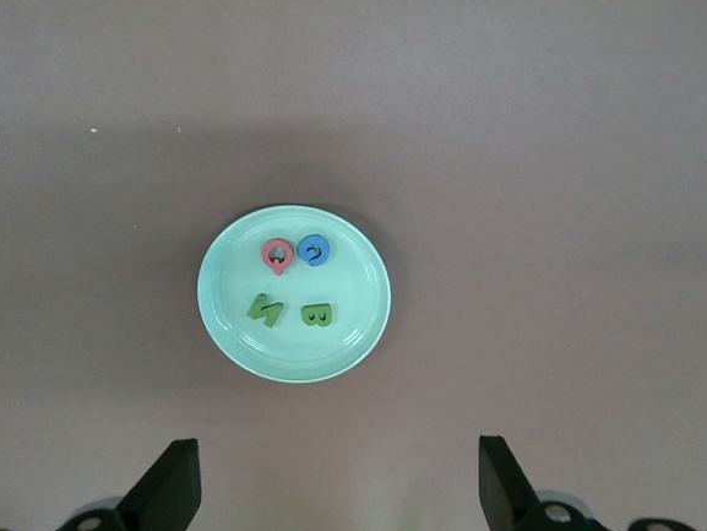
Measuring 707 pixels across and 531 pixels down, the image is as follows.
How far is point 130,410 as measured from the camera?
0.56 metres

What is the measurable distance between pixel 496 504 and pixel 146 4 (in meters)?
0.48

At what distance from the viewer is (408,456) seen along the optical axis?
0.58 metres

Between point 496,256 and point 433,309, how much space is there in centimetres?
8.9

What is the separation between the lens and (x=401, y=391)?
0.55 meters

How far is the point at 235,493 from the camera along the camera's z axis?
0.60m

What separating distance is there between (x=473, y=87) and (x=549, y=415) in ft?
1.28

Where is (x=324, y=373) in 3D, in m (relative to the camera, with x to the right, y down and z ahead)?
(-0.032, 0.119, 0.522)

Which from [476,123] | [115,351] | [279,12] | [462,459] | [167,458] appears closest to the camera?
[167,458]

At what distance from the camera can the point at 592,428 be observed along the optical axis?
57.0 cm

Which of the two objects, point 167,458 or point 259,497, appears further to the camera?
point 259,497

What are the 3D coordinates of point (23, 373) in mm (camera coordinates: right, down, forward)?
(-377, 124, 549)

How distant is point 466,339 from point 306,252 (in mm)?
204

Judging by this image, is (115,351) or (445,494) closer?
(115,351)

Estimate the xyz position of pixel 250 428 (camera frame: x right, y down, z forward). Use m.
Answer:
(-0.124, 0.196, 0.571)

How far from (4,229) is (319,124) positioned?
0.34 metres

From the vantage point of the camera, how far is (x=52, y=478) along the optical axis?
59.8 centimetres

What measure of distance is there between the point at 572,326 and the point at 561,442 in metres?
0.16

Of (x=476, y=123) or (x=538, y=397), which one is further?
(x=538, y=397)

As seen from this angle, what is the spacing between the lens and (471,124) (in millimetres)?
457

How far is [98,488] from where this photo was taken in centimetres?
60.3

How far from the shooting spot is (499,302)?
517 mm

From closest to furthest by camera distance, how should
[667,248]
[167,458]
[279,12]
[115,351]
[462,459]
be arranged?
[167,458], [279,12], [667,248], [115,351], [462,459]
